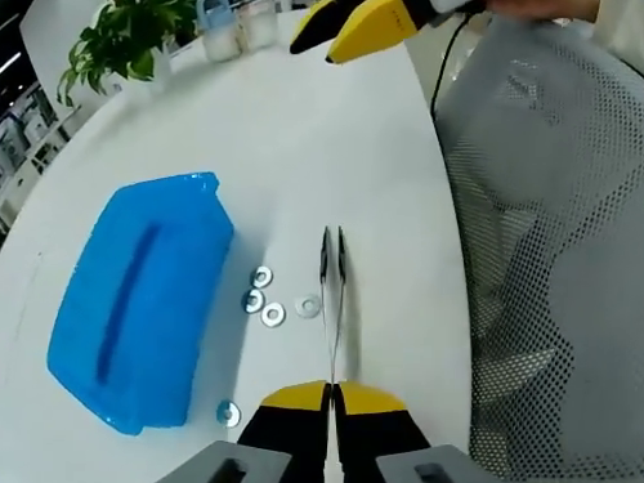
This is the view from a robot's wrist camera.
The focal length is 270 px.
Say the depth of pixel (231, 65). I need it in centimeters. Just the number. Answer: 49.9
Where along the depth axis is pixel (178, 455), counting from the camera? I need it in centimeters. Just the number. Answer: 11.5
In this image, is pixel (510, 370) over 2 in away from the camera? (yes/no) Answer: yes
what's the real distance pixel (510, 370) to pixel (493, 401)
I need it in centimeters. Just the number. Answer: 2.3
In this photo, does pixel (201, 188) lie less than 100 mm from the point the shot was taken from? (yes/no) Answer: no
